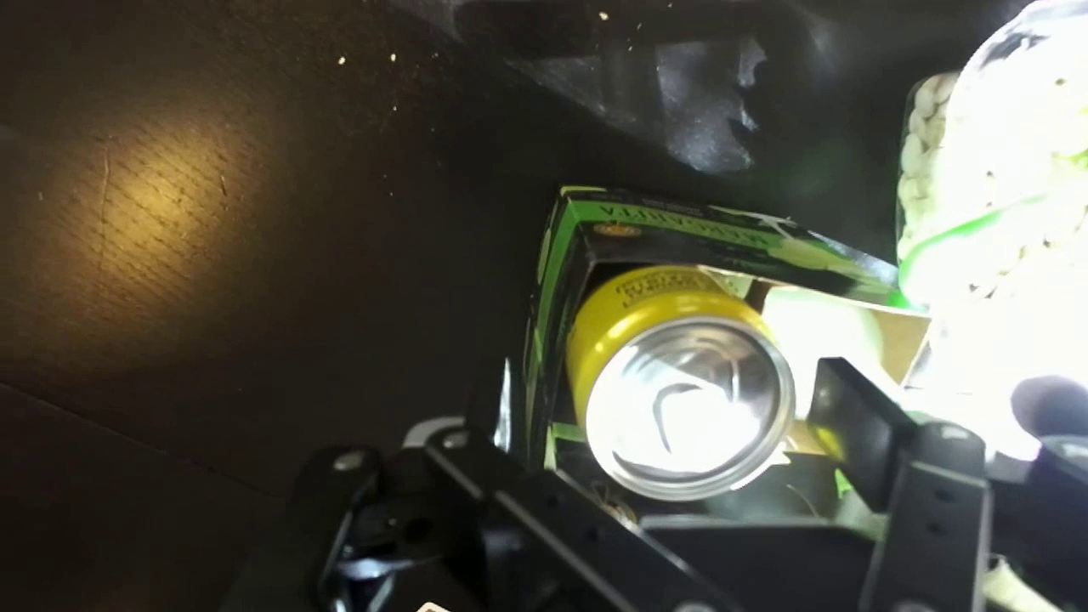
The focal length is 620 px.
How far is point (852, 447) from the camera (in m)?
0.139
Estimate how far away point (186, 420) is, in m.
0.320
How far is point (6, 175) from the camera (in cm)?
26.6
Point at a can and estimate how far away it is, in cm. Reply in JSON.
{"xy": [677, 368], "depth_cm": 15.1}
